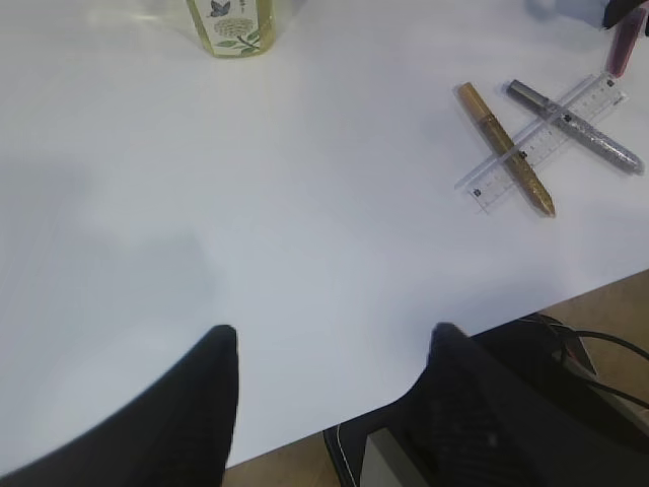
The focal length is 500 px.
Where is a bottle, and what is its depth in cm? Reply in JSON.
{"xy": [235, 27], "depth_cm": 36.9}
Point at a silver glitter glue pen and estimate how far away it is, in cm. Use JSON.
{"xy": [575, 127], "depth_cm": 41.2}
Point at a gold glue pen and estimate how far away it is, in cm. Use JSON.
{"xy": [501, 142], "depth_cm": 40.7}
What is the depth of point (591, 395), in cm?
70.7
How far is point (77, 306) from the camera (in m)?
0.377
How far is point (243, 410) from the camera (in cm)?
37.1
